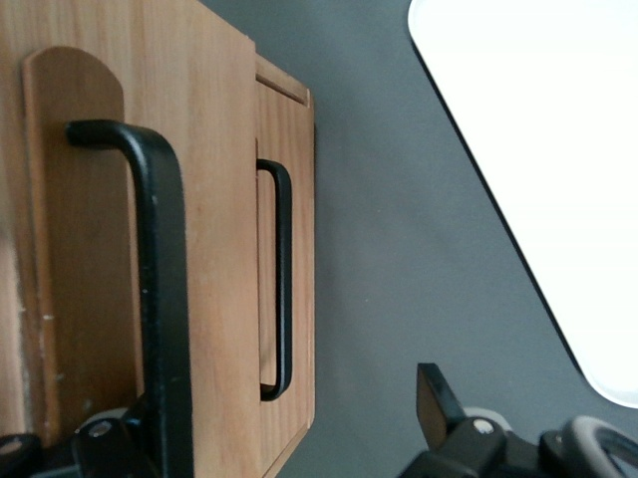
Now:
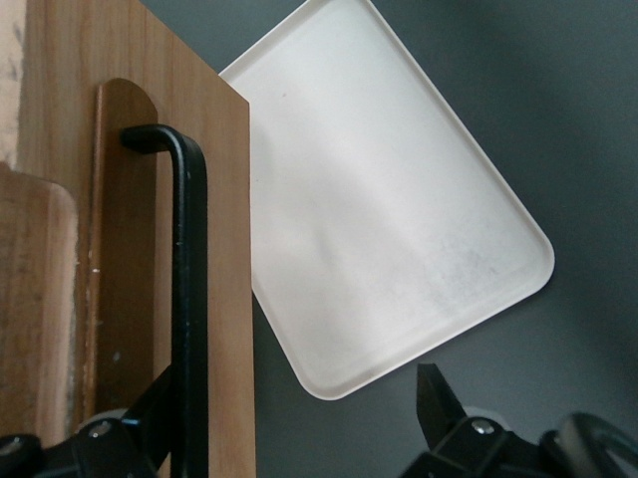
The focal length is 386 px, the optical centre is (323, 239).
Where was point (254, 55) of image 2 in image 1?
out of view
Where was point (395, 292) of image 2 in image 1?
out of view
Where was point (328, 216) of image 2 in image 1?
out of view
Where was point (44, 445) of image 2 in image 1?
on the gripper
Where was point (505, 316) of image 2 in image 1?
out of view
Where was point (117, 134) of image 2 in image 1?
moved
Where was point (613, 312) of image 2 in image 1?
out of view
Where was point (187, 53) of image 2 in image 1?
out of view
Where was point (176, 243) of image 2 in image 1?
moved
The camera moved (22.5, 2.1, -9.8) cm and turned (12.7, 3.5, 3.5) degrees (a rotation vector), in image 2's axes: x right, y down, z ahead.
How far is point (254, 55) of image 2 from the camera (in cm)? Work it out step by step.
Same point in image 1: out of view, so can't triangulate
Estimated depth ~ 43.9 cm
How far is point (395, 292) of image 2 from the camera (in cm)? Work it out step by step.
Same point in image 1: out of view, so can't triangulate
Estimated depth ~ 37.1 cm
